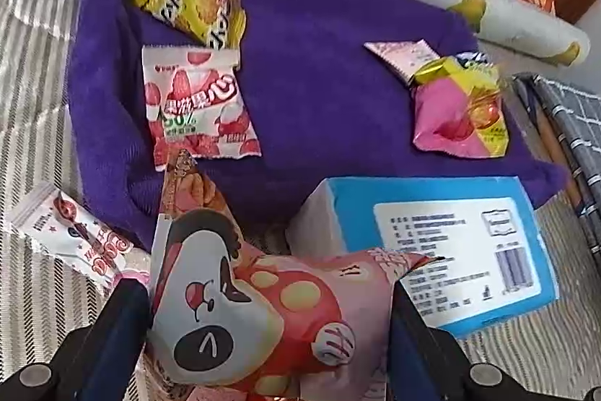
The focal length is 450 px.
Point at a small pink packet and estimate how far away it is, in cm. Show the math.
Pixel: (196, 110)
Opposite edges: (146, 109), (241, 95)
Apparent size = sqrt((241 - 146)**2 + (109 - 95)**2) = 96 px
Physical size ~ 5.5 cm
Distance from the camera = focal length * physical size / apparent size = 450 * 5.5 / 96 = 25.8 cm
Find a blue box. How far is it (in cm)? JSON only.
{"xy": [497, 273], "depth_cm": 21.1}
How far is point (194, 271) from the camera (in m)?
0.10
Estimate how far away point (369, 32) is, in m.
0.37
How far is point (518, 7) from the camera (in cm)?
43.6
